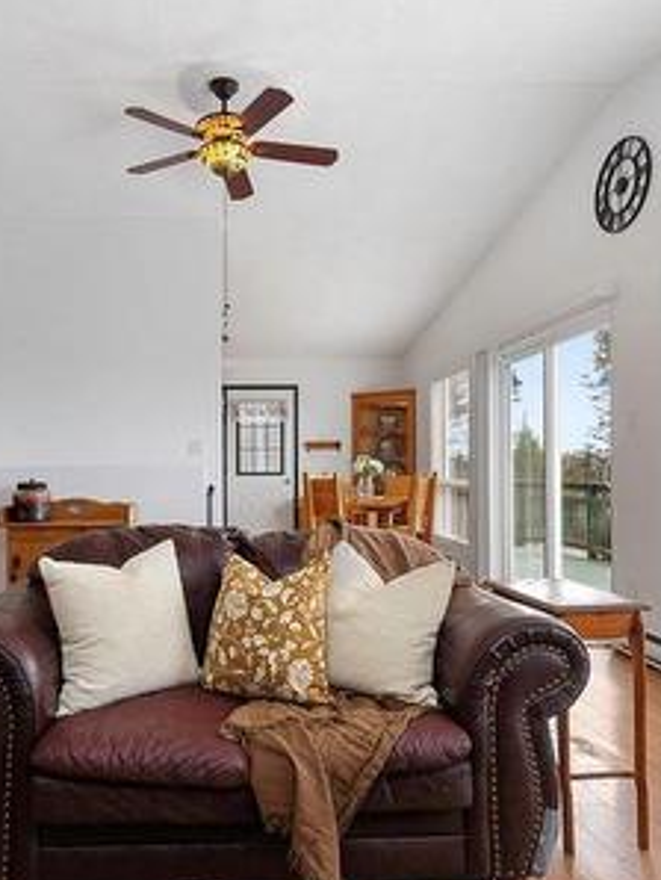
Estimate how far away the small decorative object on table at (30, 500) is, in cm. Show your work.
Edge pixels: (30, 478), (30, 522)
Actual span: about 28.5 cm
Span in pixels = 522 - 478 = 44 px
Focal length: about 740 px
Distance = focal length * actual span / span in pixels = 740 * 28.5 / 44 = 479.3 cm
